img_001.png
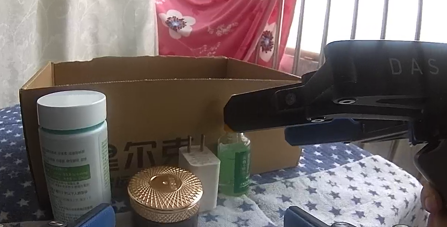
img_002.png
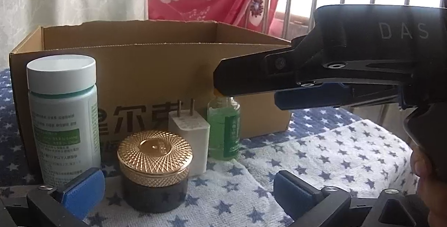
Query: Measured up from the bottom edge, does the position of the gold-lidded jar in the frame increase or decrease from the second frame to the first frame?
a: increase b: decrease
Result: b: decrease
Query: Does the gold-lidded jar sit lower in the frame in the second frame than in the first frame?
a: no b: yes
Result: a: no
